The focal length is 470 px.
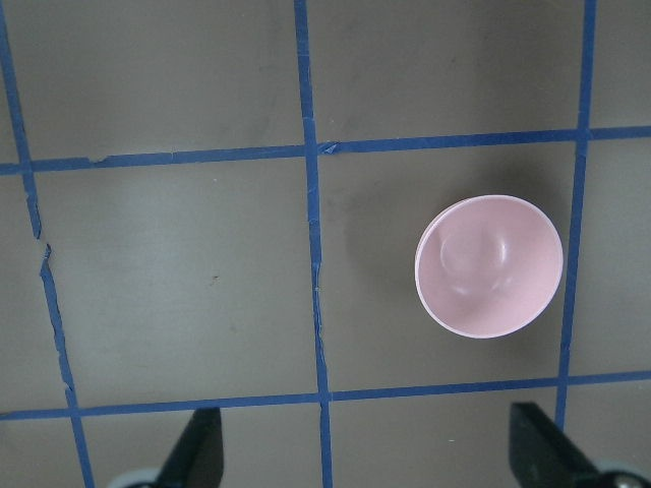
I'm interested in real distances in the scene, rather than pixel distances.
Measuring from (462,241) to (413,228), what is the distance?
0.148 feet

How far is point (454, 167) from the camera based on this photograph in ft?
1.35

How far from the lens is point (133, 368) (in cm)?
44.8

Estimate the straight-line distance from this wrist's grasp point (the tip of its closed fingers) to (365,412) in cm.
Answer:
32.6

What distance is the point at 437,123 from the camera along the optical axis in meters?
0.40

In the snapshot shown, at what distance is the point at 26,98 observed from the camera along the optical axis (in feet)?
1.27

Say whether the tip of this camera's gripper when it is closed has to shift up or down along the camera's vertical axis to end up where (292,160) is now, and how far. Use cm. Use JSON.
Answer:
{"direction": "up", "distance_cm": 13.1}

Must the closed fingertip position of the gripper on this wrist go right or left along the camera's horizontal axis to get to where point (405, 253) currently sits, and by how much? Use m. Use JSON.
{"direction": "right", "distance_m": 0.059}

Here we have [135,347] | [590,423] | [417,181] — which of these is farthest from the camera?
[590,423]

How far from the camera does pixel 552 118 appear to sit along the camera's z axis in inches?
15.82

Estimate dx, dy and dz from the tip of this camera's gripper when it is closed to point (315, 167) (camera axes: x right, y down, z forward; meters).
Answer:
(-0.022, -0.125, 0.246)

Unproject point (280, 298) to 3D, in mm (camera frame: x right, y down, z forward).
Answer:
(-43, 48, 435)

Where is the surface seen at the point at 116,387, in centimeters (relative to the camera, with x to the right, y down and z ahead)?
(-20.2, 13.7, 45.3)

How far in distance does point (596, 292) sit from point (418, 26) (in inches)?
11.47

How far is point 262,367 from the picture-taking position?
452 millimetres

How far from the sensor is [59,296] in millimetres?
429

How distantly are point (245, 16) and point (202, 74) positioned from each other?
5.7 centimetres

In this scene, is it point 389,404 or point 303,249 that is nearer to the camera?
point 303,249

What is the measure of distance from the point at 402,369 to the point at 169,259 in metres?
0.24

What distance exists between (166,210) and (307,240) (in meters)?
0.13

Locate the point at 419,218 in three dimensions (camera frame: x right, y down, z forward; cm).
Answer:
(8.3, -2.5, 42.1)

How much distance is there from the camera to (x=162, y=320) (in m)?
0.44

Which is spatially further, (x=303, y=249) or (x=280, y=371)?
(x=280, y=371)

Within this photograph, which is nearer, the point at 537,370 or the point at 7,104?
the point at 7,104

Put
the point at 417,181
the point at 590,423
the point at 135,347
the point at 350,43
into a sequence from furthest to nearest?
the point at 590,423, the point at 135,347, the point at 417,181, the point at 350,43

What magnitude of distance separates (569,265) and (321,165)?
24.7 centimetres

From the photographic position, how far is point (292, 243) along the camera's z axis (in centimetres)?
42.3
